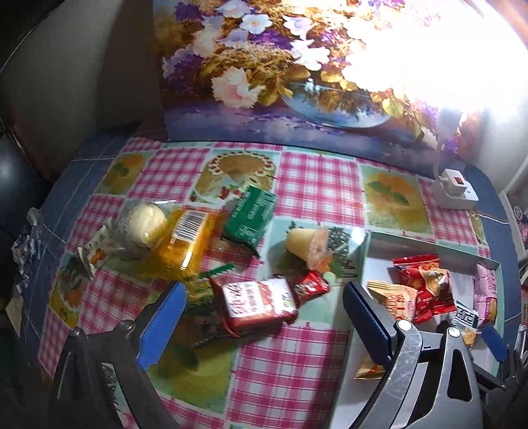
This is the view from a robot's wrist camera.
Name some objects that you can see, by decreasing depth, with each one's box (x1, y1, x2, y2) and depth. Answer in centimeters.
- green snack package: [221, 186, 278, 258], 22.0 cm
- red snack package: [292, 271, 330, 304], 19.5 cm
- yellow snack package: [138, 208, 217, 280], 18.3 cm
- red snack package: [210, 278, 298, 337], 16.0 cm
- yellow snack package: [367, 280, 418, 321], 14.5 cm

